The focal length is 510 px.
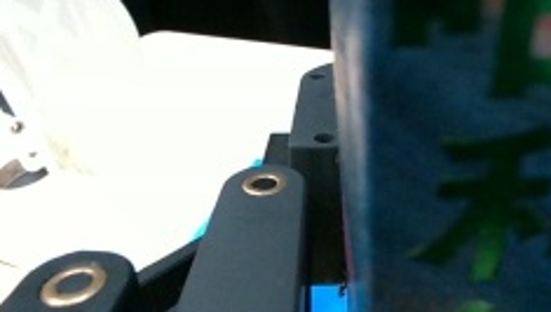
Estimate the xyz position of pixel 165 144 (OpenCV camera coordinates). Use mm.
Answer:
(-89, -11, 444)

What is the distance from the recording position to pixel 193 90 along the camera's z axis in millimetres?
509

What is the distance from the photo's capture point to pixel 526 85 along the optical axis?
36mm

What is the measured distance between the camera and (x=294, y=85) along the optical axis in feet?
1.598

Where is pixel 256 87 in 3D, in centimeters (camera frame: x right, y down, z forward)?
(-1.6, -6.5, 49.2)

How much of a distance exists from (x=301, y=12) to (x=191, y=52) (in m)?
0.796

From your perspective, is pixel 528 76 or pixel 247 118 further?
pixel 247 118

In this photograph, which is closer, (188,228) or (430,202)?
(430,202)

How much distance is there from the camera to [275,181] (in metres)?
0.082

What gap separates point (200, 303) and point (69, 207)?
1.200 feet

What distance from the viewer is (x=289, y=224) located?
7.1cm

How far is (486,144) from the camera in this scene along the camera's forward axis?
0.041 metres

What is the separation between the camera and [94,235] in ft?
1.205

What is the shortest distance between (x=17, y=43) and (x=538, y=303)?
371 mm

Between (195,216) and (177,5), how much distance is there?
1.224m

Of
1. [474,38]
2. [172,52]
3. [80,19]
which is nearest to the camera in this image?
[474,38]

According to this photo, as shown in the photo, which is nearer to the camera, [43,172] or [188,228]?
[188,228]

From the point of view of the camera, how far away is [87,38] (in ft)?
1.049

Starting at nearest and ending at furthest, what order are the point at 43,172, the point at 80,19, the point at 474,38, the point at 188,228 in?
1. the point at 474,38
2. the point at 80,19
3. the point at 188,228
4. the point at 43,172

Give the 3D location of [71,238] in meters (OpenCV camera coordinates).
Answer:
(-0.134, 0.054, 0.371)

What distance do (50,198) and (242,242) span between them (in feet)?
1.238

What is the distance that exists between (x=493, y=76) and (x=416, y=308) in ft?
0.103

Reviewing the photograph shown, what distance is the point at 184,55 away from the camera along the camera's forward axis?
1.895 feet
